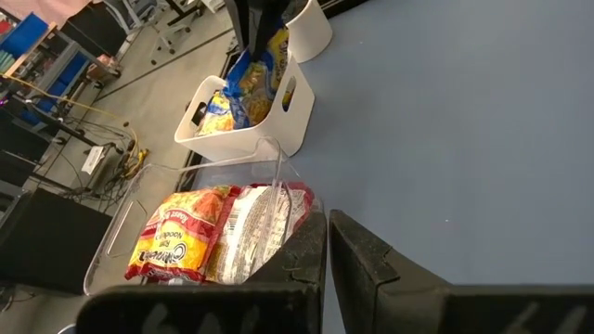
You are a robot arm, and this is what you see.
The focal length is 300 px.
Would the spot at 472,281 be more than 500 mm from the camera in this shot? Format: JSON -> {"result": false}
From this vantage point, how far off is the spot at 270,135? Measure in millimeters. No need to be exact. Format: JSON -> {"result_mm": 380}
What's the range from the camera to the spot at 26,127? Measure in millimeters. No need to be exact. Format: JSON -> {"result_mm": 3519}
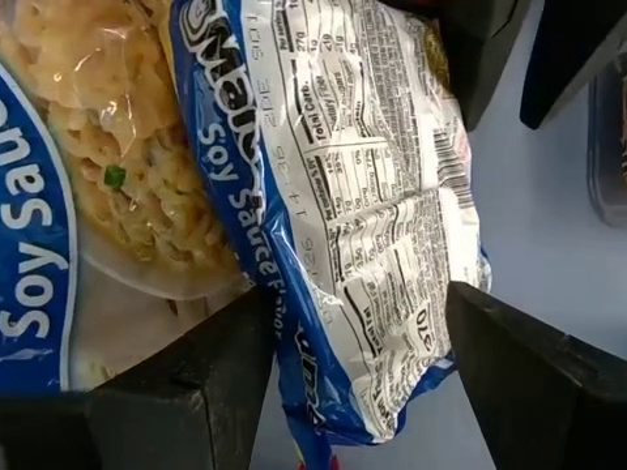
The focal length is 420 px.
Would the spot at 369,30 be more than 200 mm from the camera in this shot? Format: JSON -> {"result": false}
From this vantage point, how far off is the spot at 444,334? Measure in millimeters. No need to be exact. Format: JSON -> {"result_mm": 128}
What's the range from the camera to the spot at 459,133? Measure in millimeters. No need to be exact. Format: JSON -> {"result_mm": 134}
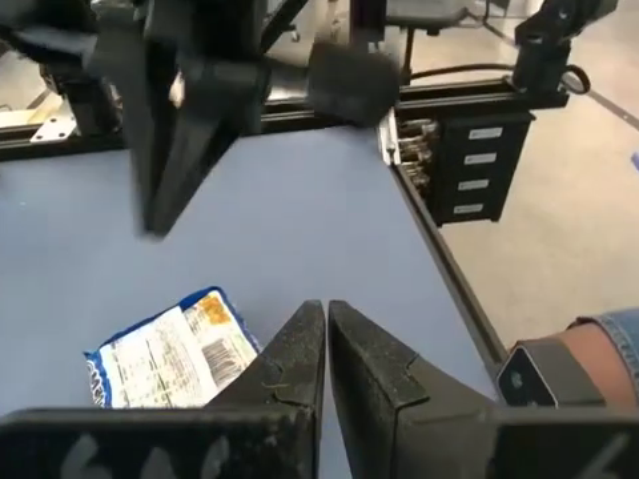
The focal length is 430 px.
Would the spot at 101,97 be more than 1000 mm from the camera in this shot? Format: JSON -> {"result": false}
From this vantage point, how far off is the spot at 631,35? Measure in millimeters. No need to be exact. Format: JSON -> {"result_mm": 3569}
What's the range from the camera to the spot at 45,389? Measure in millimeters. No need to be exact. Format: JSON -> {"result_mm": 288}
